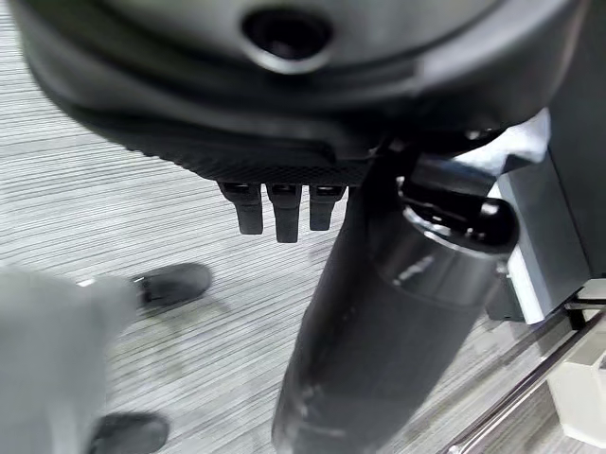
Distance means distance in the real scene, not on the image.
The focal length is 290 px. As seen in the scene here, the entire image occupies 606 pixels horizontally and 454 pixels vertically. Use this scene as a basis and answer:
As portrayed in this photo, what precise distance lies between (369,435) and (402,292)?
57 millimetres

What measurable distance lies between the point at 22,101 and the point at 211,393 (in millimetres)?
635

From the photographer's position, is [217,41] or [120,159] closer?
[217,41]

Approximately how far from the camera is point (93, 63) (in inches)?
1.94

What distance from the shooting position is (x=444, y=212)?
0.073 m

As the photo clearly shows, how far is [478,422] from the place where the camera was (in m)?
0.533

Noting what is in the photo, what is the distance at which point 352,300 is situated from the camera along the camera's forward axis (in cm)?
8.6

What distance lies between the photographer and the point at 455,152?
0.070 meters

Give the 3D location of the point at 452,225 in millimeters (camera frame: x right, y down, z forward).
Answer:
(34, -3, 72)

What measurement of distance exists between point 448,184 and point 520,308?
863 millimetres

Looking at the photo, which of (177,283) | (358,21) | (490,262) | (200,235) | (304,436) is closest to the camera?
(358,21)

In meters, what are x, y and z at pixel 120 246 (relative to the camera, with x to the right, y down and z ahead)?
(-0.362, 0.016, 0.531)

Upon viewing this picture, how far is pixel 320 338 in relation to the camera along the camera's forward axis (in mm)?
97

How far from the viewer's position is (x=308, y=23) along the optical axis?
1.83 inches

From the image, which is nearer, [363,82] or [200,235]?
[363,82]

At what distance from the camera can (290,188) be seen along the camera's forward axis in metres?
0.120

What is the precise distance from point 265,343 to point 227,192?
0.557 meters

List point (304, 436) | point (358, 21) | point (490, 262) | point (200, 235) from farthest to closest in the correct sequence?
point (200, 235)
point (304, 436)
point (490, 262)
point (358, 21)

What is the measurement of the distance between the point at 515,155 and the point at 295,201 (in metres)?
0.089

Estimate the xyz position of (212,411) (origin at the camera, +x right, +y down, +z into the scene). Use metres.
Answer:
(-0.202, 0.338, 0.556)

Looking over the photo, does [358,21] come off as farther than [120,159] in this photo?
No

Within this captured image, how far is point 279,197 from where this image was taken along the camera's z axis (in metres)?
0.127

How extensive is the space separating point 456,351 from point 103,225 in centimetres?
61.9
